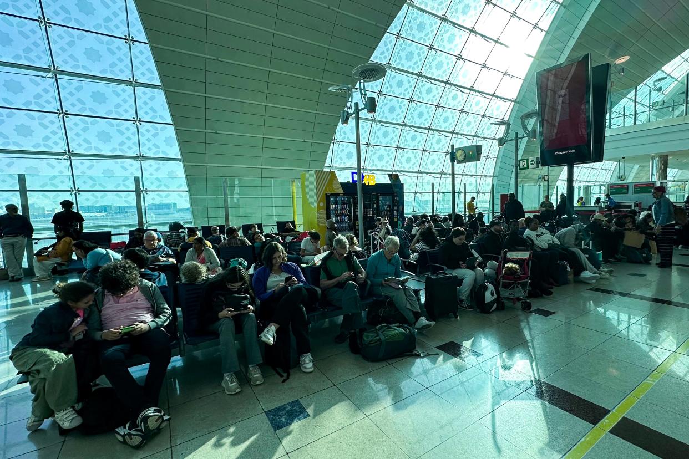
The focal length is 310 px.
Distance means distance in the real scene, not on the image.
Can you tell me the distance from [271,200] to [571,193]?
1196 cm

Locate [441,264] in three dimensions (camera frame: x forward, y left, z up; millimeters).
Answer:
(5293, -1689, -611)

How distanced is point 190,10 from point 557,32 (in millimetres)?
21963

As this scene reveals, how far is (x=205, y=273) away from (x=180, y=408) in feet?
4.69

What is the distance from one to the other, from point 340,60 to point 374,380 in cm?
1565

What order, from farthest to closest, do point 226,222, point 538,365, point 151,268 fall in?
point 226,222 > point 151,268 > point 538,365

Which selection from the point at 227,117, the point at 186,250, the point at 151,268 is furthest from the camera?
the point at 227,117

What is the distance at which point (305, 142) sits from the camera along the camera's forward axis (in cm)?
1716

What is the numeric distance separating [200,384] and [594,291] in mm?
6879

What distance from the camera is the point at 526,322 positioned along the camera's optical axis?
445 cm

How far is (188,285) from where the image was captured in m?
3.31

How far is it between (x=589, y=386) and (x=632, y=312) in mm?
2816

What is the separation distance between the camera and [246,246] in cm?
654

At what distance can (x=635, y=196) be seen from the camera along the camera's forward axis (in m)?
15.5

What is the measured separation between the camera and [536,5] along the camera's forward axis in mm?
18672

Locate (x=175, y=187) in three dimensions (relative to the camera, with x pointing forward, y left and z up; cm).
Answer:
(1419, 788, 197)

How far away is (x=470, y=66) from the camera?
62.4 ft

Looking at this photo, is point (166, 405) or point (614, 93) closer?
point (166, 405)

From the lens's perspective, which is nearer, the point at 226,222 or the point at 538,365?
the point at 538,365

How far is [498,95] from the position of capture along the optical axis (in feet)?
71.2

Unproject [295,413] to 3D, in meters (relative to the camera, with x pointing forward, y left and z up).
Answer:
(2.61, 0.42, -1.58)

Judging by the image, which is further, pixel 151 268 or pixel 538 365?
pixel 151 268

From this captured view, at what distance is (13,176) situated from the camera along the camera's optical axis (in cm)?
888
